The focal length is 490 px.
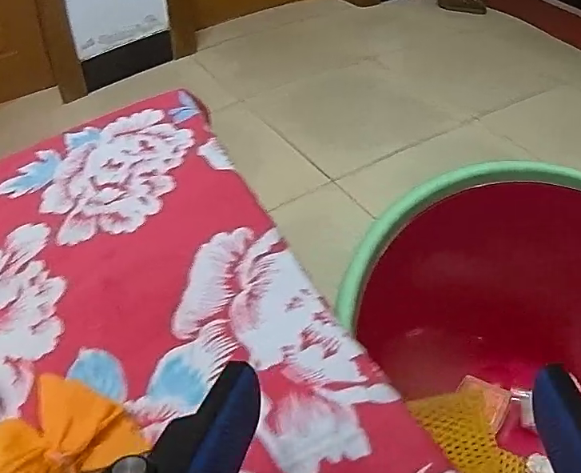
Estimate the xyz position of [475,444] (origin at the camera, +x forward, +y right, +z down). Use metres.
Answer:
(0.364, 0.148, 0.176)

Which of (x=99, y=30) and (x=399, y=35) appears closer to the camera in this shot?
(x=99, y=30)

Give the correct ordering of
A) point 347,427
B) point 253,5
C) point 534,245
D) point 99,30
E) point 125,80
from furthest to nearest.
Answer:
point 253,5, point 125,80, point 99,30, point 534,245, point 347,427

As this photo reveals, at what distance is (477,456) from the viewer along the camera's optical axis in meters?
0.358

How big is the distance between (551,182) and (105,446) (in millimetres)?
295

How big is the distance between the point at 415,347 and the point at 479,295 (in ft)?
0.214

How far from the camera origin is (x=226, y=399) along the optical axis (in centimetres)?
10.4

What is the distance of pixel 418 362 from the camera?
38.2 centimetres

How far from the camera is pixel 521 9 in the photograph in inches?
80.24

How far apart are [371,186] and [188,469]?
3.559 feet

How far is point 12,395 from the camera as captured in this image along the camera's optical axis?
0.199 meters

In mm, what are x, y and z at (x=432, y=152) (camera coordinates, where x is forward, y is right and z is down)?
(1212, 360, -217)

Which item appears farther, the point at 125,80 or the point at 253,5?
the point at 253,5

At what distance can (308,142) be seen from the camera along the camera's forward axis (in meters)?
1.284

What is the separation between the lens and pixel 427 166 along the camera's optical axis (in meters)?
1.171

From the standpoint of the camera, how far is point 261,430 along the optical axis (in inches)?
7.10

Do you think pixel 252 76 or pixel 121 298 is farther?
pixel 252 76

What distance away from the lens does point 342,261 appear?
38.37 inches

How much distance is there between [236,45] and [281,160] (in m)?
0.799

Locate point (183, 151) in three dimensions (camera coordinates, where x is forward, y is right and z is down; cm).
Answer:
(32.0, -7.3, -5.5)

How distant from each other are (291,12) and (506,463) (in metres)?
2.054

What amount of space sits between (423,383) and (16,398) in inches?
12.63

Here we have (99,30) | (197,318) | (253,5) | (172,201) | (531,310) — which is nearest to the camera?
(197,318)
